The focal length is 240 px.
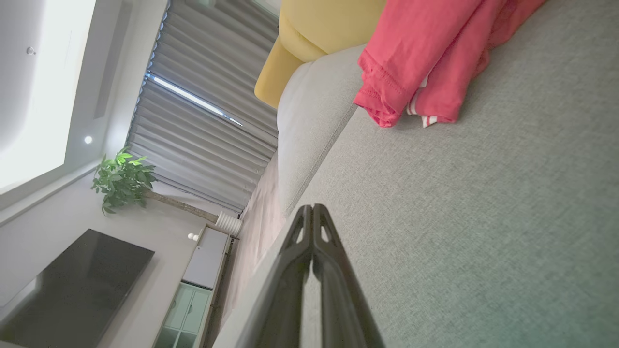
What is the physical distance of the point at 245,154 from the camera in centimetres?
373.3

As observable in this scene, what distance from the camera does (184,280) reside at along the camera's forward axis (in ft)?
7.49

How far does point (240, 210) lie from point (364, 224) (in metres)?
4.14

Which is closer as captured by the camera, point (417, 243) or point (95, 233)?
point (417, 243)

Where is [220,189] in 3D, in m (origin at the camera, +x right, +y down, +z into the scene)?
(-1.480, -0.064, 3.947)

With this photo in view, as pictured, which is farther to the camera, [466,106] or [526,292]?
[466,106]

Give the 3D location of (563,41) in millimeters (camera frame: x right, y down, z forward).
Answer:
(157, -94, 136)

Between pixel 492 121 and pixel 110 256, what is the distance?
3.08 m

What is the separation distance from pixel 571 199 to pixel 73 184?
4110 mm

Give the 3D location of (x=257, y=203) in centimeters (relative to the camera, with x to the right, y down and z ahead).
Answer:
(-68.5, 13.9, 311.1)

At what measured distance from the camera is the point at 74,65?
88.44 inches

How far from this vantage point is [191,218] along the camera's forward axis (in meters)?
3.45

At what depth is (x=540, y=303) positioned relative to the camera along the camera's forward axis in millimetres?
104

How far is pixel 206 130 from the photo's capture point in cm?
351.7

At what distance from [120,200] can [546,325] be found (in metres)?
3.70

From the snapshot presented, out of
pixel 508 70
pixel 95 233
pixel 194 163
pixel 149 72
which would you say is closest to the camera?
pixel 508 70

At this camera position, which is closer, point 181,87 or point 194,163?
point 181,87

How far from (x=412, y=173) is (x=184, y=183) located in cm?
420.6

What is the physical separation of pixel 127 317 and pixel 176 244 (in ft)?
3.39

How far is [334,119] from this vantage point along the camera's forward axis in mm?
587

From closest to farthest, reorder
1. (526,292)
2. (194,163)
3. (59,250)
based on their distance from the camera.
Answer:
(526,292)
(59,250)
(194,163)

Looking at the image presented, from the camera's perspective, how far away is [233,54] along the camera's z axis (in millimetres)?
3114

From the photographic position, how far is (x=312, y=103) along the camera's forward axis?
2.552 feet
